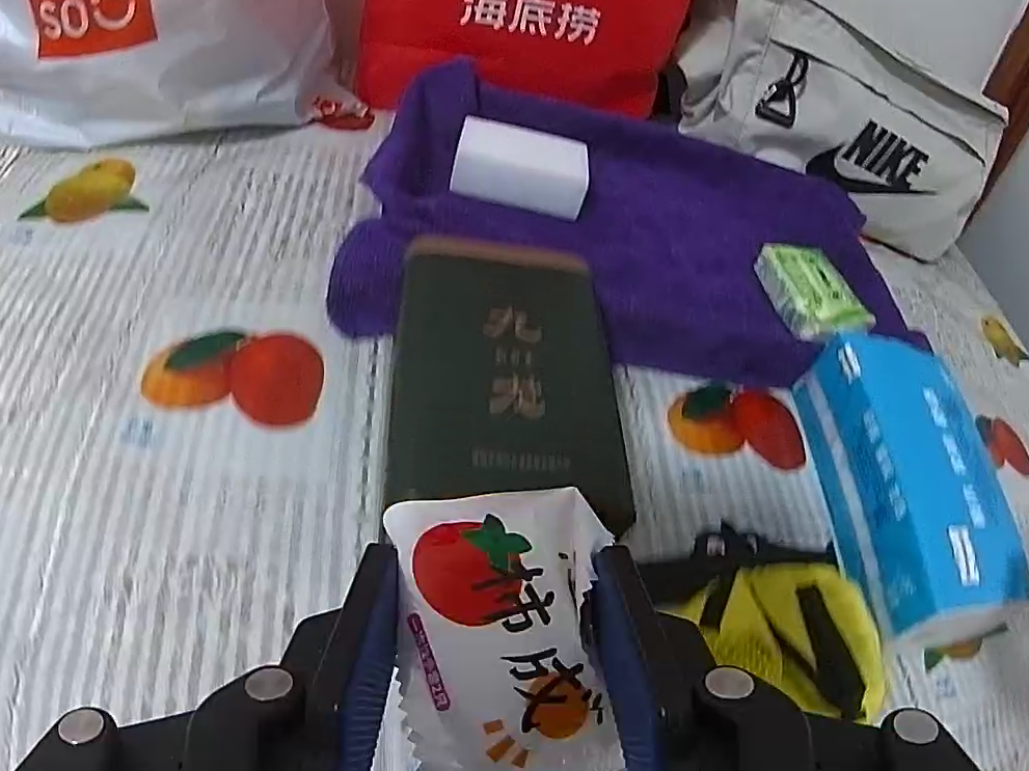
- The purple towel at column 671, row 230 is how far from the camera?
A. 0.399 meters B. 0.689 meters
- A.
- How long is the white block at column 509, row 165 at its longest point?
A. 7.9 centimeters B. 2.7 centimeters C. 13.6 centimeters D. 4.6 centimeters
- A.
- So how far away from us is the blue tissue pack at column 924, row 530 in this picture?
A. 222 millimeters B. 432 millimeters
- A.
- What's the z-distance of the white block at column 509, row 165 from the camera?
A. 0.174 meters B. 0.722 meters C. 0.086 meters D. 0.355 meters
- D.
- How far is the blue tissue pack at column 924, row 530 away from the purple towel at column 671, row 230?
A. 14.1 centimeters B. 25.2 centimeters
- B.
